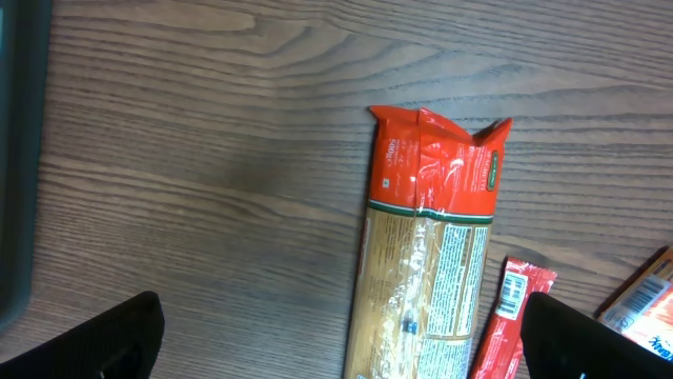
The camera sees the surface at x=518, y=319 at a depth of 8.9 centimeters.
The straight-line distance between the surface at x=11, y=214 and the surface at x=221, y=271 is 15.4 centimeters.
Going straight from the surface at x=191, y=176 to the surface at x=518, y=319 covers 22.6 centimeters.
